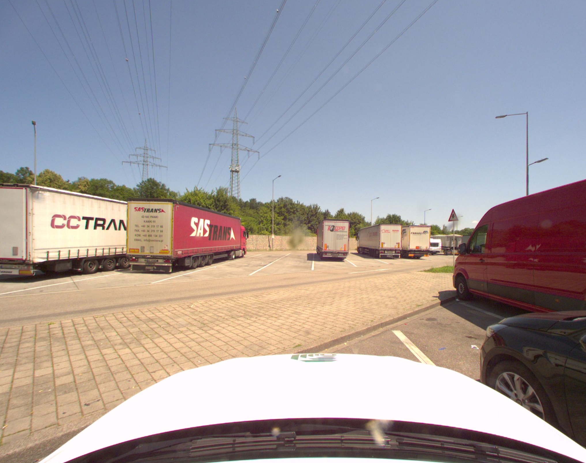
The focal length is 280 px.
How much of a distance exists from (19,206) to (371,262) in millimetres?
23905

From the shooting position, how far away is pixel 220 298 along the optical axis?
7.47 m

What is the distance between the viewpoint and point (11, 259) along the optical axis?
1222 centimetres

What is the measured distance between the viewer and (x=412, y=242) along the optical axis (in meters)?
32.0

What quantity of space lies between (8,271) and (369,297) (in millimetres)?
14805

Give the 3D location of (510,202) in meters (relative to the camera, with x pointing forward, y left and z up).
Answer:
(5.77, -4.67, 0.63)

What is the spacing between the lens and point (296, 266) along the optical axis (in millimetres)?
21555

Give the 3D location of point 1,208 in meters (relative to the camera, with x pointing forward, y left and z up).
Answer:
(12.29, 11.85, 0.89)

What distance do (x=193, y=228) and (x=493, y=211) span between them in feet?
52.4

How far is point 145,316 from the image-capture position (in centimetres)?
566

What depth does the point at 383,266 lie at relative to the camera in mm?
21459

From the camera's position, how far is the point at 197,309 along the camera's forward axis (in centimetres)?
644

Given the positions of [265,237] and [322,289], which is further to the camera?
[265,237]

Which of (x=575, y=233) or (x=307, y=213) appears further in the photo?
(x=307, y=213)

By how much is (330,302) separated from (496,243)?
4055 millimetres

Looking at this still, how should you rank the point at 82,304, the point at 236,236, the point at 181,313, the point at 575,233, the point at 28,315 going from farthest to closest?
the point at 236,236
the point at 82,304
the point at 28,315
the point at 181,313
the point at 575,233

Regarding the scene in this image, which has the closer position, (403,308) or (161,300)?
(403,308)

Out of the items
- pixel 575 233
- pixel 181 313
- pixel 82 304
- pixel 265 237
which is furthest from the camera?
pixel 265 237

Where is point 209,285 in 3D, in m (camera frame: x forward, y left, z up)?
(11.49, 3.34, -2.17)

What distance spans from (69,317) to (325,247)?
22.1m

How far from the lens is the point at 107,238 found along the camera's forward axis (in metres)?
16.3

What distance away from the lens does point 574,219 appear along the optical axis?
408 cm

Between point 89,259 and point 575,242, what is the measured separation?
1843 centimetres
